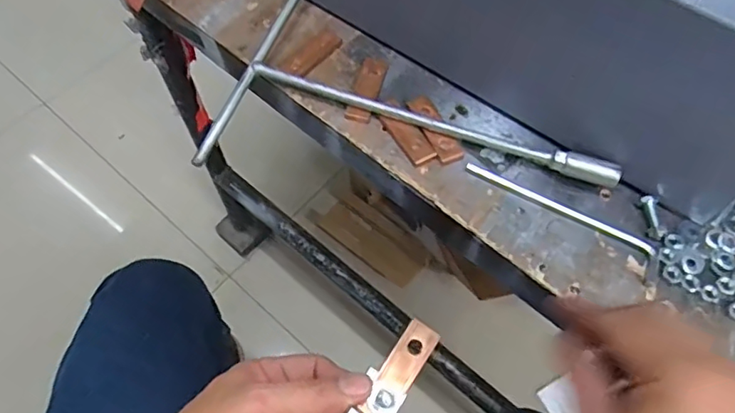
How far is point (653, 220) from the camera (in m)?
0.391
